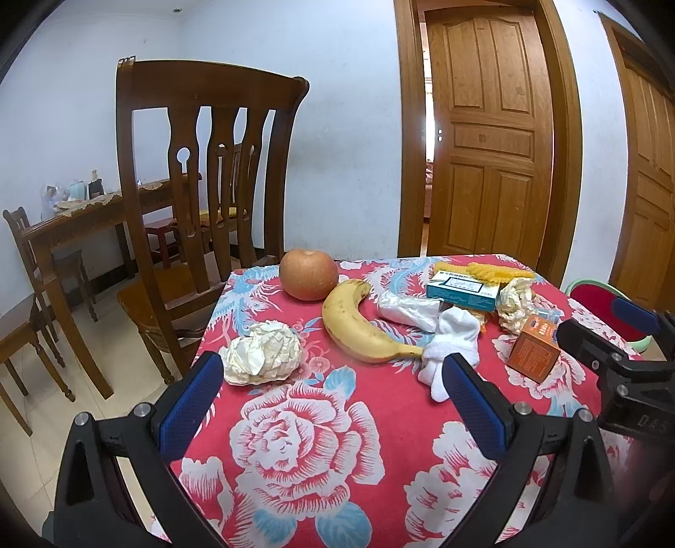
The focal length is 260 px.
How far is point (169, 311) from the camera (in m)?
0.421
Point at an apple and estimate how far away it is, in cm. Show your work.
Location: (309, 274)
Endpoints: (279, 273), (338, 278)
Apparent size = sqrt((338 - 279)^2 + (278 - 273)^2) = 59 px
Real size ≈ 7.4 cm
Distance from the camera = focal length * real size / apparent size = 260 * 7.4 / 59 = 32.6 cm
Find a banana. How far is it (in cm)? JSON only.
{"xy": [359, 327], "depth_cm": 23.4}
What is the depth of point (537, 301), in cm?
31.4
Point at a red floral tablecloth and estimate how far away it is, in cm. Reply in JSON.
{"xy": [312, 439], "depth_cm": 16.0}
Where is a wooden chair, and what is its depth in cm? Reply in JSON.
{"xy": [219, 180], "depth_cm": 43.1}
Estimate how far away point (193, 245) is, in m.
0.429
